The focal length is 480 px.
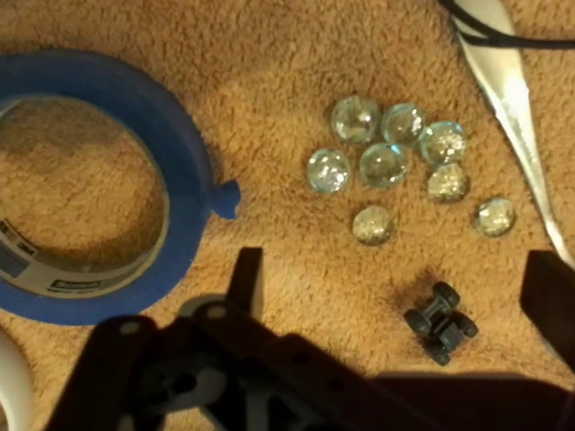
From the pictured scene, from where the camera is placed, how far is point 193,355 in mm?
112

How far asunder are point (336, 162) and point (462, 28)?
0.230 feet

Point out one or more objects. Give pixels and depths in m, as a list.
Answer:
- nubby tan towel (269, 42): 0.184 m
- polished spoon (511, 101): 0.193 m

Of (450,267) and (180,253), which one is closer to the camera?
(180,253)

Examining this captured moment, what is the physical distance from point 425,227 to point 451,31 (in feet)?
0.269

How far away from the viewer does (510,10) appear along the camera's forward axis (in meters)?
0.182

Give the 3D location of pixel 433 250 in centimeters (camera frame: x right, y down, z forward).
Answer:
(6.6, 1.6, 21.8)

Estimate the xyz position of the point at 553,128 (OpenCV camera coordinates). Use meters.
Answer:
(0.112, -0.036, 0.200)

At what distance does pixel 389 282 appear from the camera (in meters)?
0.223

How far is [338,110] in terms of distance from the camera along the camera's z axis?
19.4 cm

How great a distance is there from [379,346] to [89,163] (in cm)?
15.6

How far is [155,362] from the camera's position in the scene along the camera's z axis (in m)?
0.107

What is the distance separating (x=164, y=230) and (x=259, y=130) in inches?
2.16

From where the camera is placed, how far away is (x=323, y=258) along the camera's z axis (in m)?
0.216

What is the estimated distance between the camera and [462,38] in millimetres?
185

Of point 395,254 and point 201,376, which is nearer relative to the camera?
point 201,376

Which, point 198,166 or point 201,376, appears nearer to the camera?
point 201,376

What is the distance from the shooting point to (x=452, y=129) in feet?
0.646
